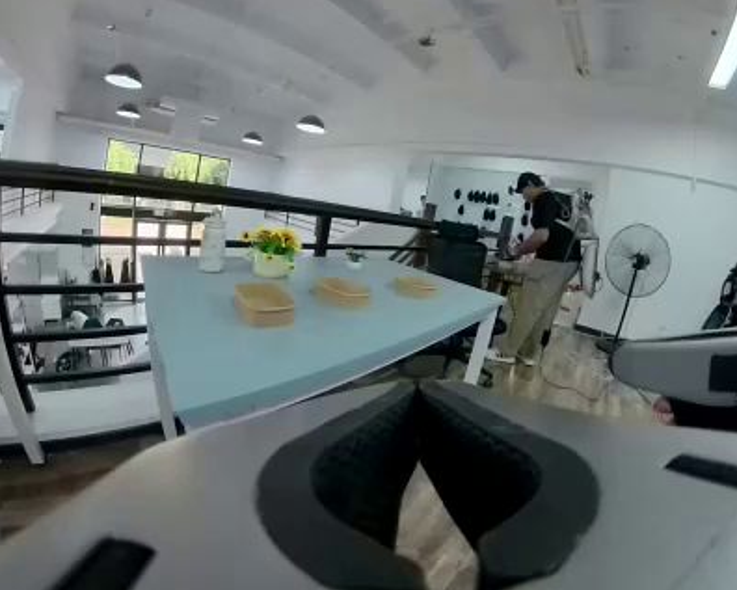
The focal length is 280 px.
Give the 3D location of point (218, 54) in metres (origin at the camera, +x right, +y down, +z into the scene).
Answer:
(-2.784, -3.950, 3.587)

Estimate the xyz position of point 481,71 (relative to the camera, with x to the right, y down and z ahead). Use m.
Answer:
(1.723, -3.555, 3.376)

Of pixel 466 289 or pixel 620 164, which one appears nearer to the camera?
pixel 466 289

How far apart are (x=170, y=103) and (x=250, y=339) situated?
6.850 m

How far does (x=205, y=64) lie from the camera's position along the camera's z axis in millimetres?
3764

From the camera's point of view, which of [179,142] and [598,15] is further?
[179,142]

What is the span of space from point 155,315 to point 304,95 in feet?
19.744

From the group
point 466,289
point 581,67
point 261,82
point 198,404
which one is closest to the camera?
point 198,404

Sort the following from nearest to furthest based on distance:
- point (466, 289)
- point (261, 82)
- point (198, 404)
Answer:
point (198, 404) < point (466, 289) < point (261, 82)

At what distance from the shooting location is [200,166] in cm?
569.8

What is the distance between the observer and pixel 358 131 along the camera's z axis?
16.717 ft

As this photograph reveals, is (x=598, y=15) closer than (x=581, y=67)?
Yes

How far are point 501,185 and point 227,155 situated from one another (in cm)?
633.1

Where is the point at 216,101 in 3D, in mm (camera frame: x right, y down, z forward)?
(-3504, -4050, 5021)

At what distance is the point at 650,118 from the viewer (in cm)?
197.8

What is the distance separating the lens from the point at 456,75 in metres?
3.620

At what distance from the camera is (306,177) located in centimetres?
615.3

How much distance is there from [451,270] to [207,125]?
6360 mm

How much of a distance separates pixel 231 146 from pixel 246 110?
90.0 cm

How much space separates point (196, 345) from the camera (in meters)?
0.485

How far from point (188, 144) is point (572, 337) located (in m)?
7.862

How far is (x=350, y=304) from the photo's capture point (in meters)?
0.780

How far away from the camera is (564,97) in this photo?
266.5 cm
